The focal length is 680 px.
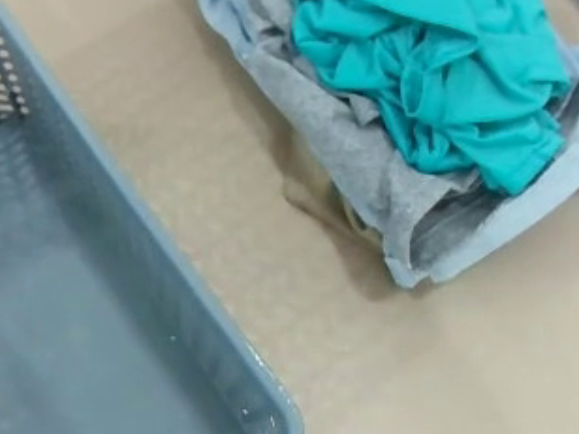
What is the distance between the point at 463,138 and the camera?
364mm

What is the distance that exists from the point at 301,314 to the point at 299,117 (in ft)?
0.400

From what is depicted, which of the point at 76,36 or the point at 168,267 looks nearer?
the point at 168,267

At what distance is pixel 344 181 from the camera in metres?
0.405

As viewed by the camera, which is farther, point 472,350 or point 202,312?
point 472,350

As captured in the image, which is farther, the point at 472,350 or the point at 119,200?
the point at 472,350

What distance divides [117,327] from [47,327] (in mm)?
43

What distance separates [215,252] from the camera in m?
0.431

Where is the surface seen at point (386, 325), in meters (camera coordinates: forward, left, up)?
(0.433, -0.063, -0.069)

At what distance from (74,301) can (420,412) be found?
228 mm

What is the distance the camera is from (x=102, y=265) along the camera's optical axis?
0.411 m

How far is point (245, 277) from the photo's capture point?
1.406 ft

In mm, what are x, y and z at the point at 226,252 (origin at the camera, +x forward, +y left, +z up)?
(432, 39, -23)

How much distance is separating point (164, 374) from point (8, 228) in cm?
13.7

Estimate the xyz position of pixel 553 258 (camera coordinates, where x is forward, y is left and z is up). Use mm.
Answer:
(471, -192, -28)

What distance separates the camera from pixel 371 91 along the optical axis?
38.5 centimetres

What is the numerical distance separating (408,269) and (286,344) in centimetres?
8.8

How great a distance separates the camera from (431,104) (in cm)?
35.7

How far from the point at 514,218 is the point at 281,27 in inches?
7.37

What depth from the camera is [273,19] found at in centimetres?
41.0

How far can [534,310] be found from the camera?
45.5cm
